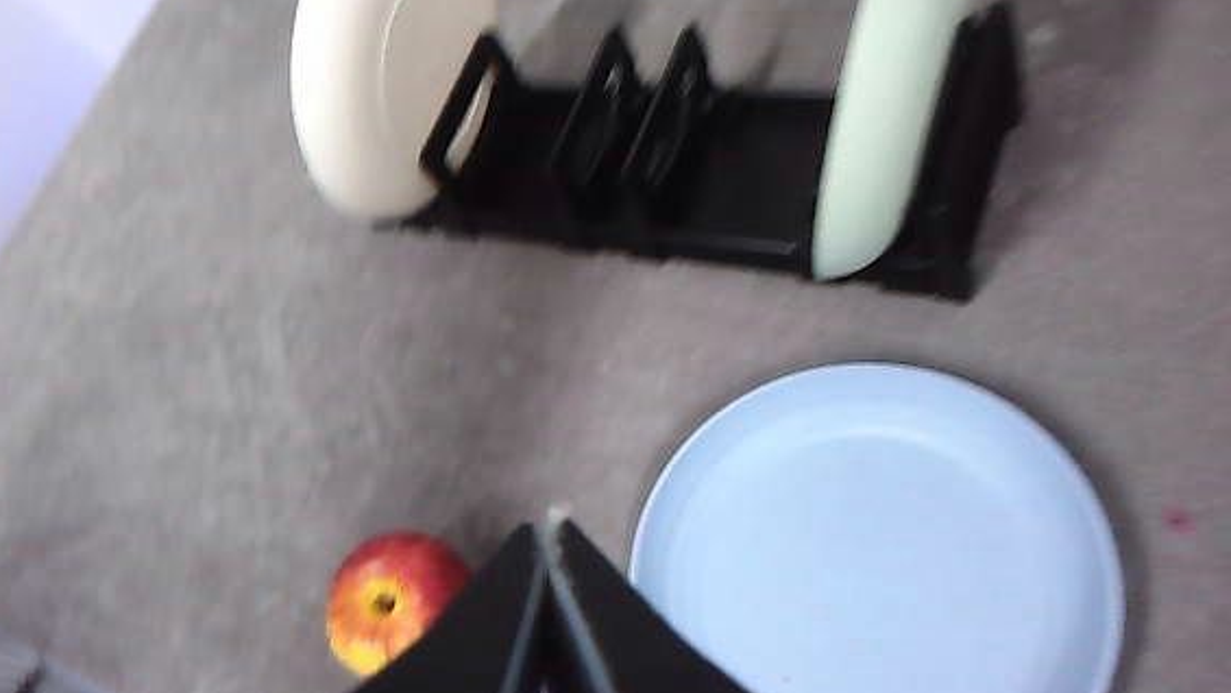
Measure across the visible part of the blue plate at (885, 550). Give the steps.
Real size ~ 19.8 cm
Edges: (635, 543), (1117, 562)
Size in the image = sqrt((1117 - 635)**2 + (562 - 543)**2) = 482 px
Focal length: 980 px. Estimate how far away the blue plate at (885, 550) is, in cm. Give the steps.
Depth = focal length * real size / size in the image = 980 * 19.8 / 482 = 40.3 cm
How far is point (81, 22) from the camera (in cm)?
118.4
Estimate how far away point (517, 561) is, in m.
0.115
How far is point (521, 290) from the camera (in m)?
0.607
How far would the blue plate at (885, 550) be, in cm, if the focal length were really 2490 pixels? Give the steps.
Depth = focal length * real size / size in the image = 2490 * 19.8 / 482 = 102.3 cm
